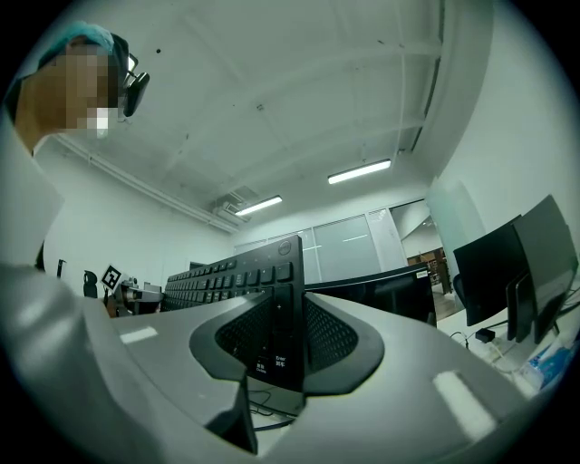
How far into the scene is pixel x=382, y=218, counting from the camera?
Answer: It's 2425 mm away.
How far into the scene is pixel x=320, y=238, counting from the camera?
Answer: It's 2870 mm away.
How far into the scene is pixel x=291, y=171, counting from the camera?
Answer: It's 3103 mm away.
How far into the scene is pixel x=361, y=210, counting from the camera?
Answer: It's 2667 mm away.
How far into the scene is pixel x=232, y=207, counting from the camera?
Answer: It's 3248 mm away.
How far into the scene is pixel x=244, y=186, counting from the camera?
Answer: It's 3376 mm away.
